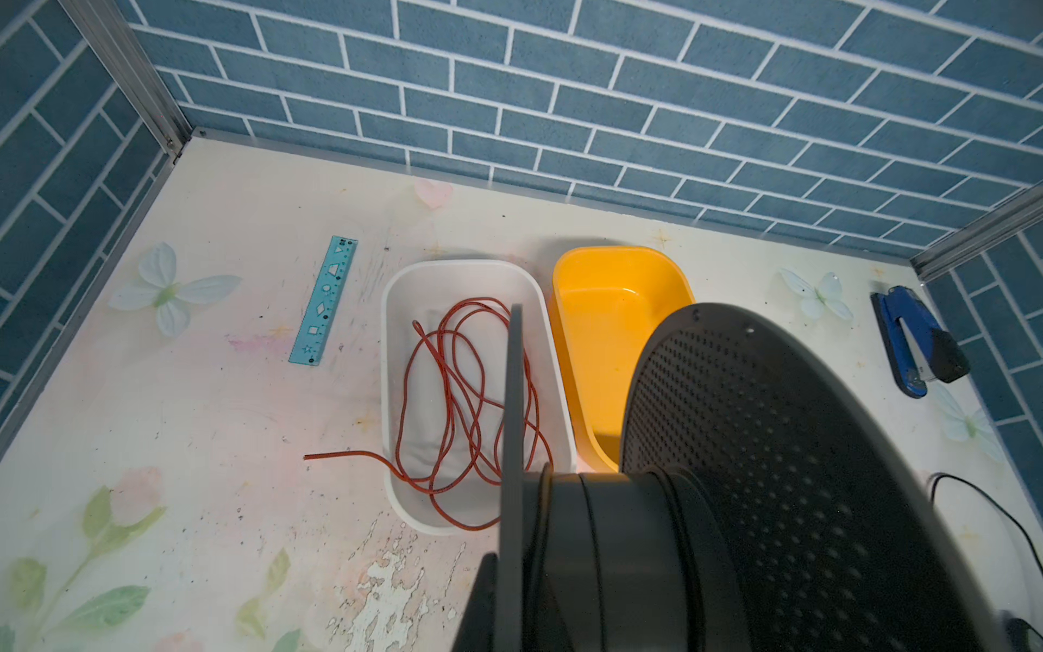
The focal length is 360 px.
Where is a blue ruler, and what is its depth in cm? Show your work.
Pixel: (320, 311)
Edge pixels: (303, 364), (345, 238)
Span in the image = √((345 - 303)² + (364 - 238)²) = 133 px
Real span ≈ 15.8 cm
Distance = focal length × real span / span in the image = 360 × 15.8 / 133 = 42.8 cm
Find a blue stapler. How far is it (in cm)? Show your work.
Pixel: (896, 306)
Edge pixels: (890, 289), (932, 373)
Span in the image = √((932 - 890)² + (373 - 289)²) = 94 px
Real span ≈ 12.8 cm
Distance = focal length × real span / span in the image = 360 × 12.8 / 94 = 49.0 cm
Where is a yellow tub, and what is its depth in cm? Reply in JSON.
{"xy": [621, 288], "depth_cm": 47.8}
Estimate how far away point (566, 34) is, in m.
0.394
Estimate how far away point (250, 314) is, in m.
0.398
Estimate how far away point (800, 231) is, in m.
0.608
